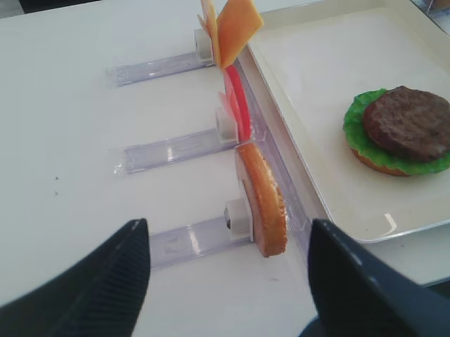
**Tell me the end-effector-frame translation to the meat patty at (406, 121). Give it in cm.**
right by 18.2, down by 2.7, forward by 22.9

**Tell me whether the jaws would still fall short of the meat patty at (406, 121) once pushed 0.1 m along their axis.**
Yes.

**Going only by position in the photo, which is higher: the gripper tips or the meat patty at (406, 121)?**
The meat patty at (406, 121).

